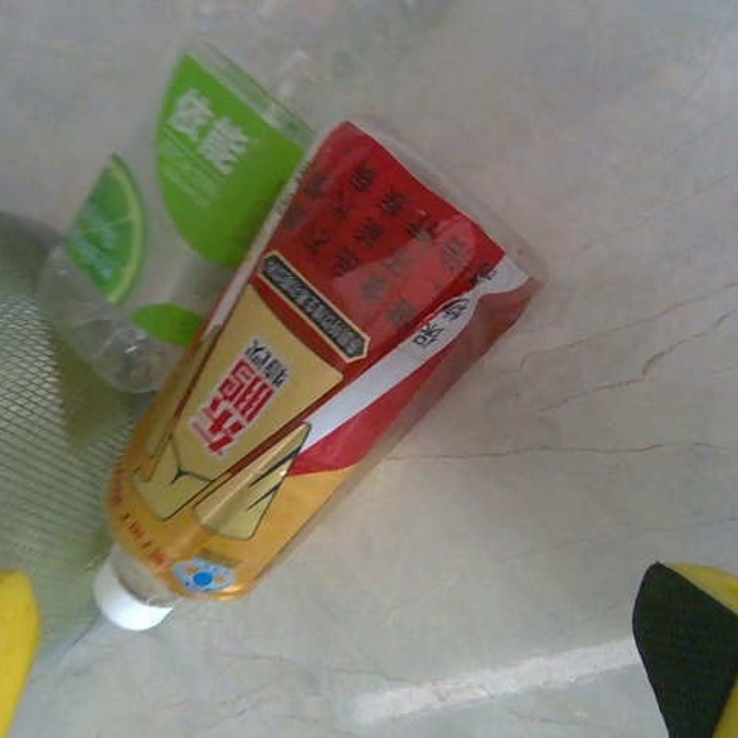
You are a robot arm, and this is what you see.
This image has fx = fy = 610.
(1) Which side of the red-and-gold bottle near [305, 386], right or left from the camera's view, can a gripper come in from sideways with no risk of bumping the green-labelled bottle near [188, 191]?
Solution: right
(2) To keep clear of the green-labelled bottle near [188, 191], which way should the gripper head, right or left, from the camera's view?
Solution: right
